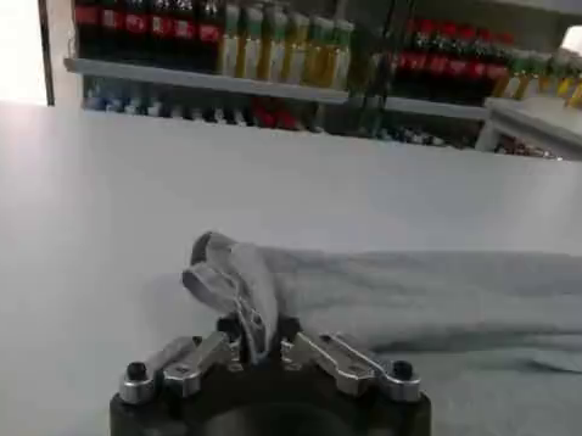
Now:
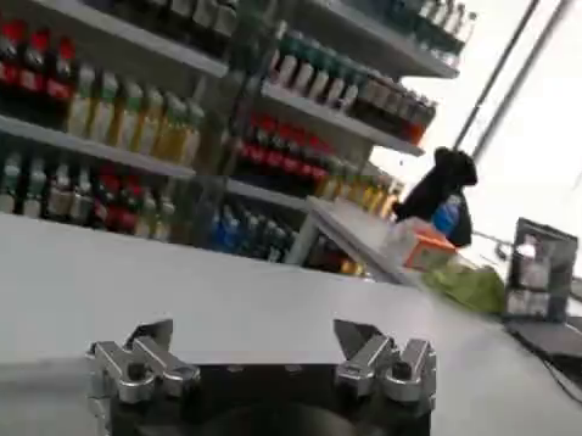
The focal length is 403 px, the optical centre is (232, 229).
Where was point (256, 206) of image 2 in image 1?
[418, 126]
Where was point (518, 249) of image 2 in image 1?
out of view
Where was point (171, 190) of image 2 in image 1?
[322, 120]
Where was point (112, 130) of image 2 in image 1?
[262, 64]
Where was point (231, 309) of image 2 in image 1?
[446, 187]
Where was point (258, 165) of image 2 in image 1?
[419, 74]
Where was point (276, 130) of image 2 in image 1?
[438, 32]
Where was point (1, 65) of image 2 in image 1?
[159, 19]
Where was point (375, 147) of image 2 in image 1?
[571, 29]
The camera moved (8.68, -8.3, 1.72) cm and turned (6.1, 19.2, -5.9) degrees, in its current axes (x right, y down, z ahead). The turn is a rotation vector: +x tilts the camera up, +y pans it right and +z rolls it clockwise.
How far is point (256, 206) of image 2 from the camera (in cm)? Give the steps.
Match in image 1: (418, 126)
Lens distortion: small
With the camera's turn undone = (418, 126) rotated by (-6.1, -19.2, 5.9) degrees = (276, 189)
Parallax in x = 276 - 256 = 20 px
Pixels from centre = 276 - 232 = 44 px
Depth = (focal length · move right - pixels from centre · move ahead) / parallax = (403 · 8.68 - 44 · 1.72) / 20 = (3498.04 - 75.68) / 20 = 3422.36 / 20 = 171.1 cm
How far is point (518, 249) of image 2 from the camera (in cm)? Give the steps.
Match in image 1: out of view, so can't triangulate
Estimated depth ≈ 92.2 cm
